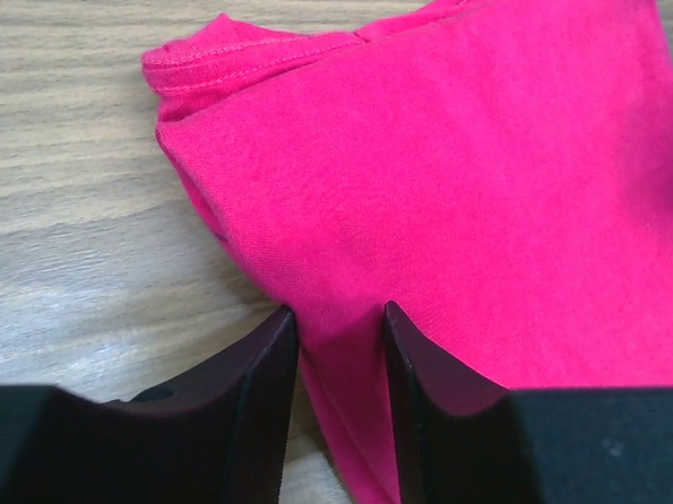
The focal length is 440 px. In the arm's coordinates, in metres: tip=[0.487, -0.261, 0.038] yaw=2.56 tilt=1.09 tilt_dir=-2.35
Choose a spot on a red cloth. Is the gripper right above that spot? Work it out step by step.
Red cloth: pixel (492, 162)
Where the gripper would land: (339, 310)
Error right in the image ≈ 0.059 m
Error up in the image ≈ 0.056 m
Image right, in the arm's axes = (cos(yaw), sin(yaw)) = (cos(2.56), sin(2.56)) = (-0.836, 0.549)
Image up, in the arm's axes = (-sin(yaw), cos(yaw)) = (-0.549, -0.836)
Move = error right × image right + error up × image up = 0.059 × (-0.836, 0.549) + 0.056 × (-0.549, -0.836) = (-0.080, -0.014) m
Target = tip + move = (0.487, -0.261) + (-0.080, -0.014) = (0.407, -0.275) m
Distance to move = √((-0.080)² + (-0.014)²) = 0.081 m
Lined up (within 0.02 m)? 0.081 ≥ 0.02, so no
